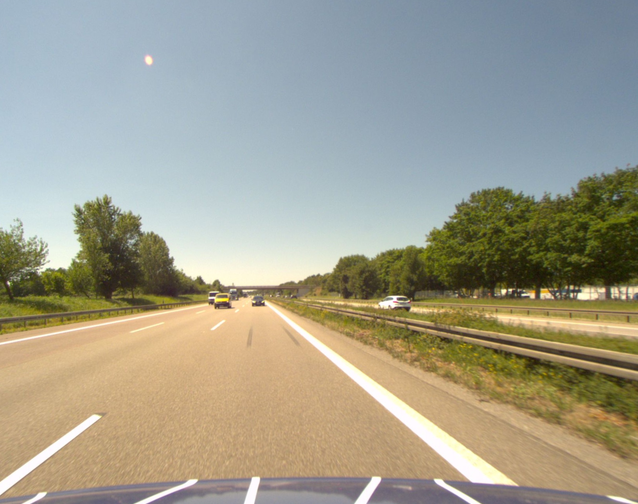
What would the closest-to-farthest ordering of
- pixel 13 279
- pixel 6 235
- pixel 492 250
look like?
pixel 13 279, pixel 6 235, pixel 492 250

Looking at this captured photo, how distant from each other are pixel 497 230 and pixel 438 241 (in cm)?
1837

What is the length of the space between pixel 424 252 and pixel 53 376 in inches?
3092

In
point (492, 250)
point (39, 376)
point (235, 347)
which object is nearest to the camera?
point (39, 376)

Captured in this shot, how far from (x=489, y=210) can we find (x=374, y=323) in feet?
210

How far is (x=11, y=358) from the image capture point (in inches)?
346

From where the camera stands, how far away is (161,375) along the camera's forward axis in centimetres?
684

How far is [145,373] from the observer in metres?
7.04

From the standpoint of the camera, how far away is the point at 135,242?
172 feet

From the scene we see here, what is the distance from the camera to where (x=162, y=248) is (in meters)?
71.2

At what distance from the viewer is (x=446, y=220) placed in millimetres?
70449

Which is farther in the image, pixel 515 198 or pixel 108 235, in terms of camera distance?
pixel 515 198

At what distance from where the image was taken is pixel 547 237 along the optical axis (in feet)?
160

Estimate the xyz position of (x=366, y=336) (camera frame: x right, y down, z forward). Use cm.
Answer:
(153, 299, 1255)

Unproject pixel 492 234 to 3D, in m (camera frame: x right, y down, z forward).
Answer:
(22.88, -1.79, 54.76)

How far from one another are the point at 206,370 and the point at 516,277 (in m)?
70.0

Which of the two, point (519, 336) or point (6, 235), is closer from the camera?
point (519, 336)

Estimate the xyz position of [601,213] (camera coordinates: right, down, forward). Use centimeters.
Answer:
(2964, -357, 4576)

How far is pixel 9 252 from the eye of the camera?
25.1 m

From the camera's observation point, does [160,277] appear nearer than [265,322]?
No

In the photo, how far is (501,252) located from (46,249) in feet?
179

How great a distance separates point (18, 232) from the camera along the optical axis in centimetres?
2528

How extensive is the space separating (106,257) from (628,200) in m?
59.9
